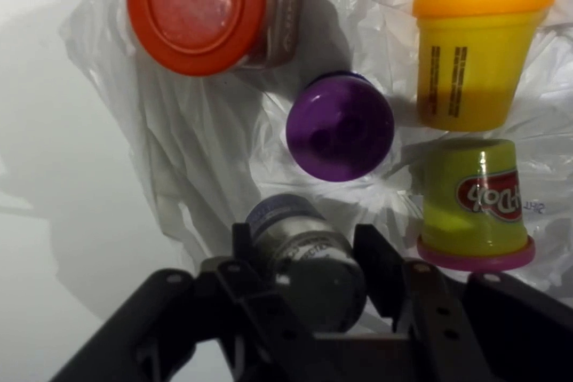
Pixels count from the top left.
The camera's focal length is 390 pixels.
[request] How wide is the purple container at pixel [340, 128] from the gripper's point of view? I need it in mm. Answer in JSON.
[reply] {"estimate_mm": 45}
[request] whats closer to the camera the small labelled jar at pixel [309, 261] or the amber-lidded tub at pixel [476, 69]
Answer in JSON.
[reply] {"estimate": "small labelled jar"}
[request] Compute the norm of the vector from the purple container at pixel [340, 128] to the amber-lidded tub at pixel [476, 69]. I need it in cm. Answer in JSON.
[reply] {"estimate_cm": 5.9}
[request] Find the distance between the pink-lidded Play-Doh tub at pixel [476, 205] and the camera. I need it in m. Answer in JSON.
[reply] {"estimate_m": 0.183}
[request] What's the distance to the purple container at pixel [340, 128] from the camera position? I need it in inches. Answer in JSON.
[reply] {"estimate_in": 6.6}
